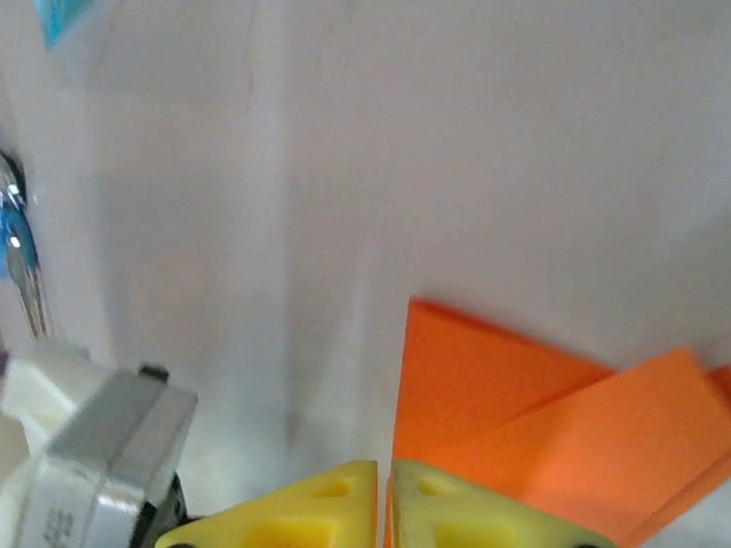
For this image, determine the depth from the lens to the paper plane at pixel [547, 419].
about 4.9 inches

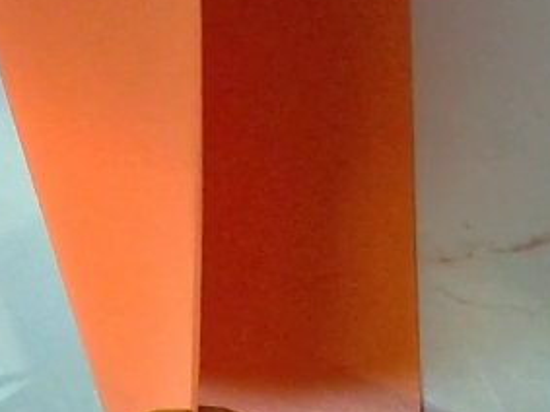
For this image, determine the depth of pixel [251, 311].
about 3.6 inches

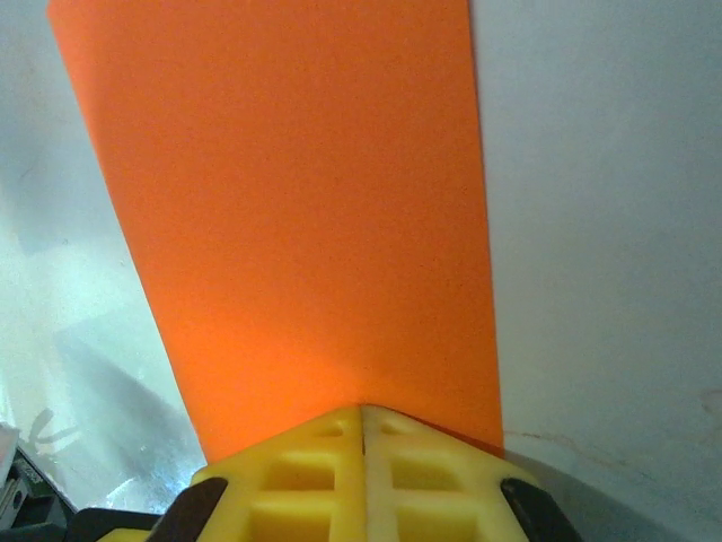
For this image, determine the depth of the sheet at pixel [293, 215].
about 3.4 inches

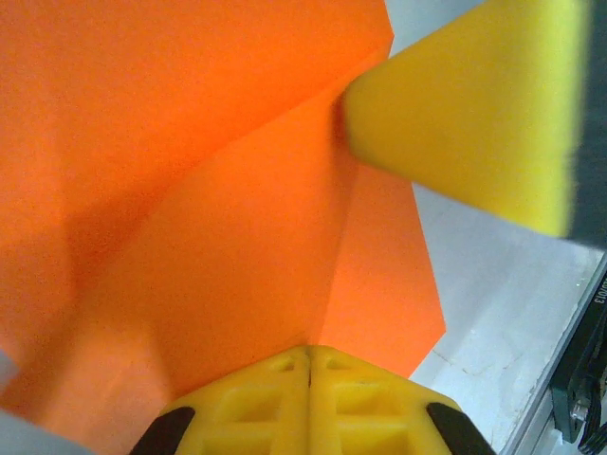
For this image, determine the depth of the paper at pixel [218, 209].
about 2.9 inches

